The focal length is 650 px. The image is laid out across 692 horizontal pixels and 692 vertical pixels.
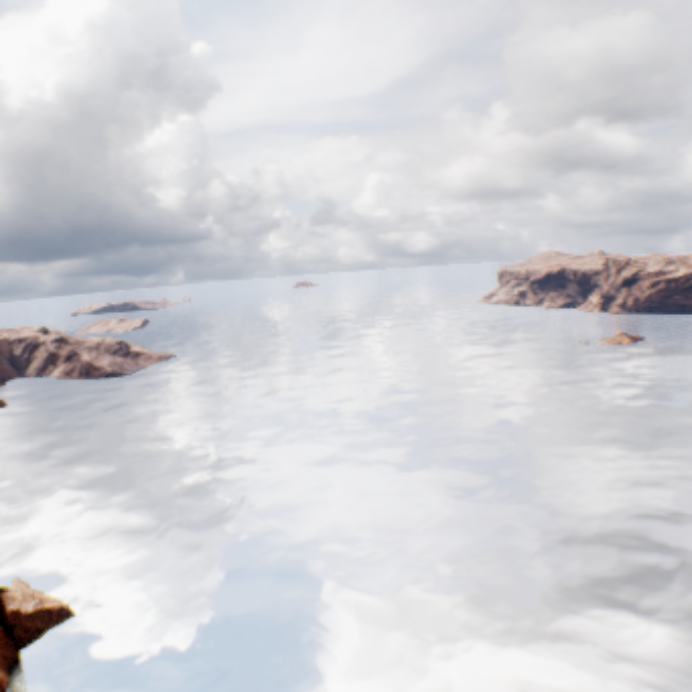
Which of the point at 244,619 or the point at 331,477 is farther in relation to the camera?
the point at 331,477

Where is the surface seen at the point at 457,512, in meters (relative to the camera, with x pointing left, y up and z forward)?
(-9.65, -15.32, 68.36)

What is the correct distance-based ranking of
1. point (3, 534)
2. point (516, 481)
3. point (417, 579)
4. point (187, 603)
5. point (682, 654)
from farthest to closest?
point (516, 481) → point (3, 534) → point (417, 579) → point (187, 603) → point (682, 654)

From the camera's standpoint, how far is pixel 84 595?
176ft

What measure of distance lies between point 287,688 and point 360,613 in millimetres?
9346

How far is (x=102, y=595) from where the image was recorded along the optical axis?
2112 inches

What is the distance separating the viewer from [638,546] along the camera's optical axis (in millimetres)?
61321

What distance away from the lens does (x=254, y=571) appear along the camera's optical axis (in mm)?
57523

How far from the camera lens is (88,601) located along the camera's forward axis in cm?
5276

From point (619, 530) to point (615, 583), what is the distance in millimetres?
9367

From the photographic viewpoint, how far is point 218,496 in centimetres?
7353

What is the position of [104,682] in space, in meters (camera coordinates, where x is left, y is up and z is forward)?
(15.99, -21.39, 43.46)

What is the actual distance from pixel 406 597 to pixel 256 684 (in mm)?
14133

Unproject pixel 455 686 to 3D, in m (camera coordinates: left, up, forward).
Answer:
(-5.73, -19.77, 44.07)

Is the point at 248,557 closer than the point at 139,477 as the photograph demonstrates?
Yes

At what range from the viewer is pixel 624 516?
220 feet

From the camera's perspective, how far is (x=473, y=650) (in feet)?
156

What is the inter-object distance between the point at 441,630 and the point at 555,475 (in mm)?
32029

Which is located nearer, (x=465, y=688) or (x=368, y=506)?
(x=465, y=688)

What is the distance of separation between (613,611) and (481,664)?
11.4 m

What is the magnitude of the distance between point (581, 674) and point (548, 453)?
40.5 metres

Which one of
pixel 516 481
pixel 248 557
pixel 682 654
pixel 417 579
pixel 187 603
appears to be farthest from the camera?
pixel 516 481

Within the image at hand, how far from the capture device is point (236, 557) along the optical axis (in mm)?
59912
